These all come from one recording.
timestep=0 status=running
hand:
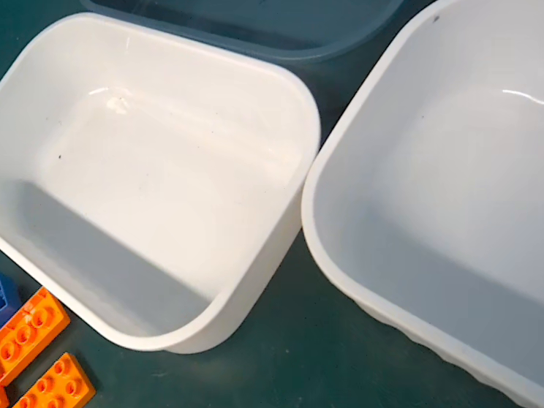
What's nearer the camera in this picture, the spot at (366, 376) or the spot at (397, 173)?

the spot at (366, 376)

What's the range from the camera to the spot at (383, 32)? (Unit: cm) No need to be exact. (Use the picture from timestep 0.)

28 cm

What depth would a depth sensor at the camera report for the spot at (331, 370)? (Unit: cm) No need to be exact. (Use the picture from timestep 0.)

27 cm

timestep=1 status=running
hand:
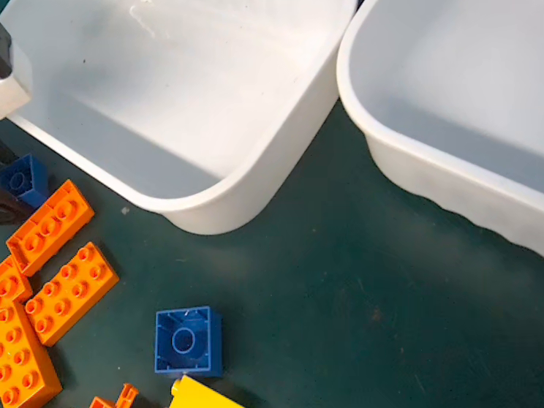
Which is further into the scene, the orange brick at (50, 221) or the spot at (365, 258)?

the orange brick at (50, 221)

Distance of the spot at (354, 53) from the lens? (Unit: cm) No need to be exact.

25 cm

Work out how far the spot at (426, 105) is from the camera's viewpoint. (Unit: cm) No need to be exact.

30 cm

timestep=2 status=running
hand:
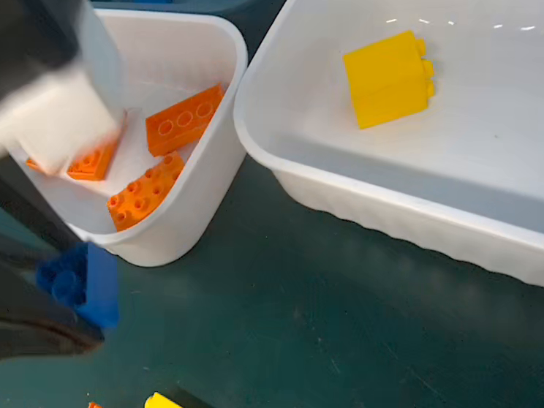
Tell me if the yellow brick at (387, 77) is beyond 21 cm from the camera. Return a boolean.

true

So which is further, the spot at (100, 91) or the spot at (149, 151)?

the spot at (149, 151)

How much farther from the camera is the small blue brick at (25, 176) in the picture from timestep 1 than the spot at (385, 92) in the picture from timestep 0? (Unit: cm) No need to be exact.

8 cm

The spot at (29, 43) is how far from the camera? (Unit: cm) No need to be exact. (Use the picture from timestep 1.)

35 cm

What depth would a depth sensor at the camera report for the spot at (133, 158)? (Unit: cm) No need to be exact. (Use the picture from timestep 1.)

33 cm

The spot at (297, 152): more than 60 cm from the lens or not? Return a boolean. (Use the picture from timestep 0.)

false

